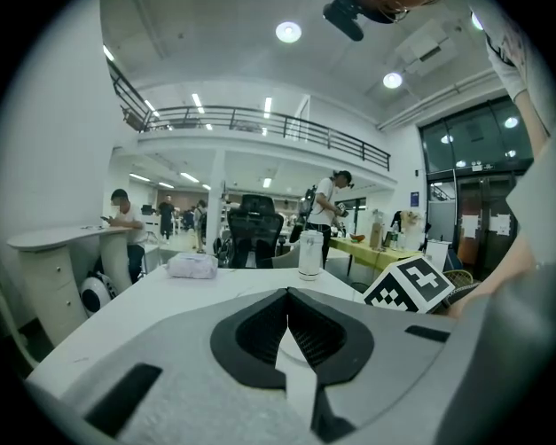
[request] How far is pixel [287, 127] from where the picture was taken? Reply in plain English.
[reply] I'd say 3.31 meters.
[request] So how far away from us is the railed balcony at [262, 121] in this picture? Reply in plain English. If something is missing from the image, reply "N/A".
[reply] Approximately 3.03 meters.
